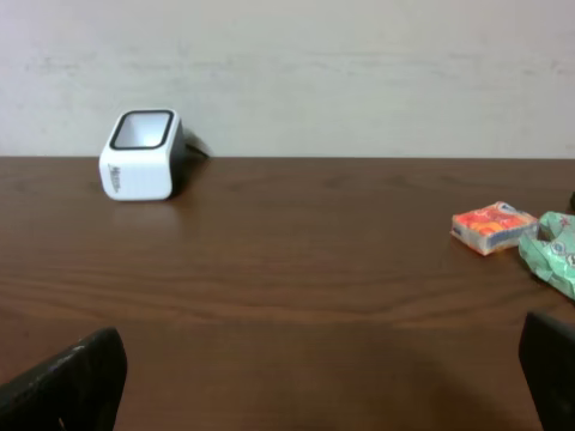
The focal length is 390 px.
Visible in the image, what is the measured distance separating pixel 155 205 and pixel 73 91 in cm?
23.3

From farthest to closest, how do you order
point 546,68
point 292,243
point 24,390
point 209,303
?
point 546,68
point 292,243
point 209,303
point 24,390

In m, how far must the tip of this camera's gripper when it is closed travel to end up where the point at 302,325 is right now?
0.236

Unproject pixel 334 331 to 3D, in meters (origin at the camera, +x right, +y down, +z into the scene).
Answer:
(0.039, 0.094, 0.315)

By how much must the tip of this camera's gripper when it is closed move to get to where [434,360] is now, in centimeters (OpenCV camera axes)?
(10.4, 7.5, 18.9)

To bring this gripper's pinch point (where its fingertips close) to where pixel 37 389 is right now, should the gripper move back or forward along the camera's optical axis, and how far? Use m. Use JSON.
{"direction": "back", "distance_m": 0.026}

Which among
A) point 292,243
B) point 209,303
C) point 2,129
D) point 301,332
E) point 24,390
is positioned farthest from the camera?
point 2,129

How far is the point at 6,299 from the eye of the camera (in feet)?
1.210

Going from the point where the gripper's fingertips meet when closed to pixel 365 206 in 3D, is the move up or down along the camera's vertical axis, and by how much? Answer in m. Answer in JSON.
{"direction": "up", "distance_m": 0.046}

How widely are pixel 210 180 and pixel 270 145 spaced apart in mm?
106

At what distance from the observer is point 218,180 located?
1.852ft

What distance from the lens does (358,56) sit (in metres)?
0.519

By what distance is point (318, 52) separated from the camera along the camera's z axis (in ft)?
1.701

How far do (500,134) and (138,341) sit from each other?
550mm

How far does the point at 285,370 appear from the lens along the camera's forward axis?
0.287 m

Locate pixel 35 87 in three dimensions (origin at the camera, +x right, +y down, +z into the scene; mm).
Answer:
(-368, -187, 588)

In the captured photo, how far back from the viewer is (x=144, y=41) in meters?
0.534

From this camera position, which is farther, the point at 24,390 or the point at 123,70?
the point at 123,70

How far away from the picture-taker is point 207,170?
0.595 m

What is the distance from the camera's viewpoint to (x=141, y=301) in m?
0.357

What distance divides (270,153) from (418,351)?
1.289ft

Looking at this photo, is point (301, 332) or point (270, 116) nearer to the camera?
point (301, 332)

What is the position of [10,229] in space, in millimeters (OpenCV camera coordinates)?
(-324, 16, 473)

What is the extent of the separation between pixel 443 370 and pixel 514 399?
4.8cm

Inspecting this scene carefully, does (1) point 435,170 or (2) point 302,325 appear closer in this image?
(2) point 302,325

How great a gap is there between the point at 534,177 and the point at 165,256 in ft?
1.642

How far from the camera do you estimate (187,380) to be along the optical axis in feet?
0.934
